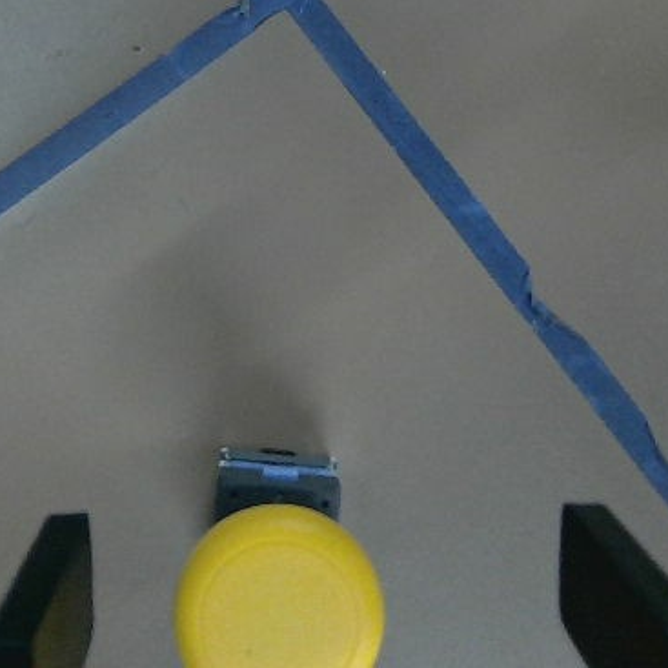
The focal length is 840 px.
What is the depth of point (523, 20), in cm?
23.7
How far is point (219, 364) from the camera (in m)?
0.23
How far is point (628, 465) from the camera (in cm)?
22.7
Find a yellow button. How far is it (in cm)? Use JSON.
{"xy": [281, 587], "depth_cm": 14.8}
